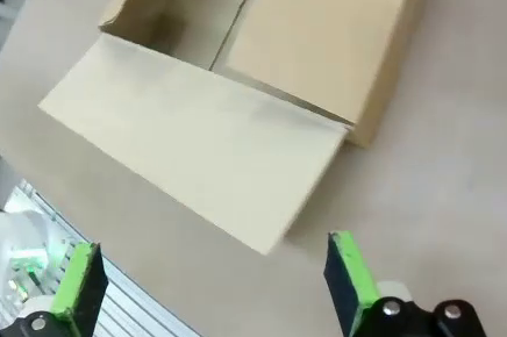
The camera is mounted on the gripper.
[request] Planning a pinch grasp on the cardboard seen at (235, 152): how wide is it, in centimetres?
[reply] 12.6 centimetres
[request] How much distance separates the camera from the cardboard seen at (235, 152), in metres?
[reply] 0.369 metres
